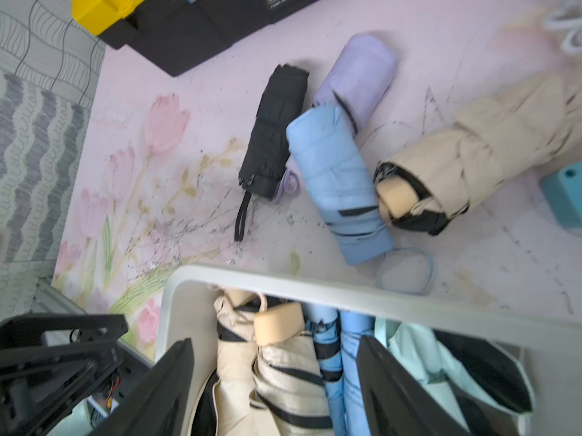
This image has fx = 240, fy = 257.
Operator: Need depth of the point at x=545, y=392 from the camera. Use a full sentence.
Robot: Seen from the camera, the point at x=545, y=392 lies at a depth of 180mm.
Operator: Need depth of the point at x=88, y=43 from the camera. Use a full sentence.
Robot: Seen from the camera, the point at x=88, y=43 lies at a depth of 533mm.
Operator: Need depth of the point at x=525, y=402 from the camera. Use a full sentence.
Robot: Seen from the camera, the point at x=525, y=402 lies at a depth of 179mm.
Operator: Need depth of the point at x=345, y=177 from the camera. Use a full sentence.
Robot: Seen from the camera, the point at x=345, y=177 lies at a depth of 249mm.
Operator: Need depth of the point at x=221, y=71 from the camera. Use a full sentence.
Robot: Seen from the camera, the point at x=221, y=71 lies at a depth of 393mm.
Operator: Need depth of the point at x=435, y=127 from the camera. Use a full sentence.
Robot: Seen from the camera, the point at x=435, y=127 lies at a depth of 280mm.
